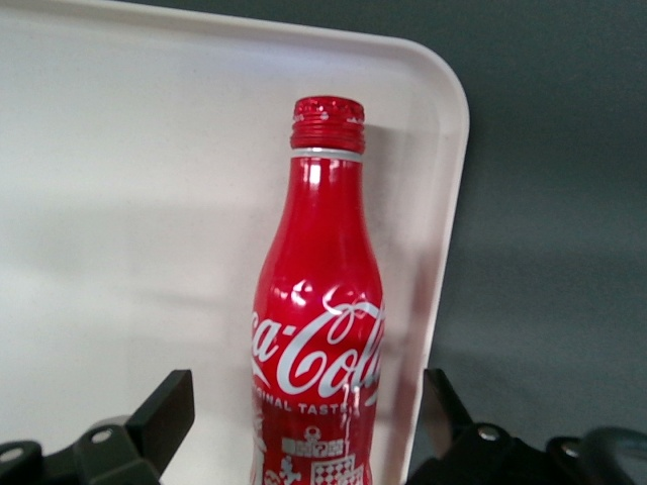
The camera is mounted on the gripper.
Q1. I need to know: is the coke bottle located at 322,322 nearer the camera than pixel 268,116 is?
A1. yes

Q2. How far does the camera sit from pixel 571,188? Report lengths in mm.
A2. Its depth is about 183 millimeters.

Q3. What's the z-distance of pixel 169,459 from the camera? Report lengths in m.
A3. Looks like 0.120 meters.

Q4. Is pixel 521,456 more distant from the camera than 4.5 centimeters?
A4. yes

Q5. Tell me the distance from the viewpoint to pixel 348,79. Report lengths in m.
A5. I'd say 0.180 meters.

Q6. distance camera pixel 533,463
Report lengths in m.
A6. Roughly 0.092 meters.

